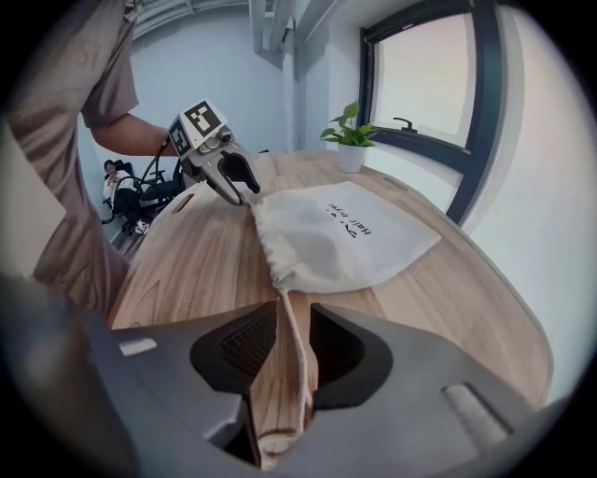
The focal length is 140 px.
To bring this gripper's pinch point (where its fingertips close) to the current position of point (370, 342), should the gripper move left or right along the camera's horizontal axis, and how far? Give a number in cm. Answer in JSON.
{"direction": "right", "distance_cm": 4.1}

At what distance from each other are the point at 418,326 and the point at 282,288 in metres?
0.162

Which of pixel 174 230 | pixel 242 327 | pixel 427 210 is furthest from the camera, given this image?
pixel 427 210

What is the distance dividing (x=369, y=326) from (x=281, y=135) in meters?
1.942

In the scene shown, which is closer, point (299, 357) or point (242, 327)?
point (242, 327)

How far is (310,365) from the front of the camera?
102 mm

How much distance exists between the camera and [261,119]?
133.1 cm

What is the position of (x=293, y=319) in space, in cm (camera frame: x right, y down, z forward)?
(-0.6, 8.3, 13.3)

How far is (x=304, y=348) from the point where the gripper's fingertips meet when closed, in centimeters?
5.3

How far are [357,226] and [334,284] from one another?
0.120 meters

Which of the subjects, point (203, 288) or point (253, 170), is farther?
point (253, 170)

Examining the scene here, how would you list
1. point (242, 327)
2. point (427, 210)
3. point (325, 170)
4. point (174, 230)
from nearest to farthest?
point (242, 327)
point (174, 230)
point (427, 210)
point (325, 170)

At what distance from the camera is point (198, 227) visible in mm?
255

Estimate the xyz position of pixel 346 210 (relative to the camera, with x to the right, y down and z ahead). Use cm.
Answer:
(9.4, -5.5, 27.1)

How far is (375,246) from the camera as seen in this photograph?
0.200 m

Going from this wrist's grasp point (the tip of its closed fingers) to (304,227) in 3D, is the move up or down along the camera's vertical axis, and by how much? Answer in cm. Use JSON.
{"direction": "up", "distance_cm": 7.0}

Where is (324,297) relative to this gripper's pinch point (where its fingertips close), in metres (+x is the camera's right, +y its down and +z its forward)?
(0.035, 0.014, 0.046)

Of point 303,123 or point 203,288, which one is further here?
point 303,123

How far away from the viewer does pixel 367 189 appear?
1.195ft

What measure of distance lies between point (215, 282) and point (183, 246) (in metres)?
0.121

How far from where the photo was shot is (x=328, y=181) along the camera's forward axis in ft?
1.333

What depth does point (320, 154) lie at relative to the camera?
2.341 ft

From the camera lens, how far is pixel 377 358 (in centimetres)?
4.3

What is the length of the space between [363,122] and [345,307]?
1.193m

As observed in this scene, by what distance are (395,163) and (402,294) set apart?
2.945 feet

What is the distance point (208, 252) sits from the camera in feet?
0.674

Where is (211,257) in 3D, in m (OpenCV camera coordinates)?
(-0.136, 0.030, 0.198)
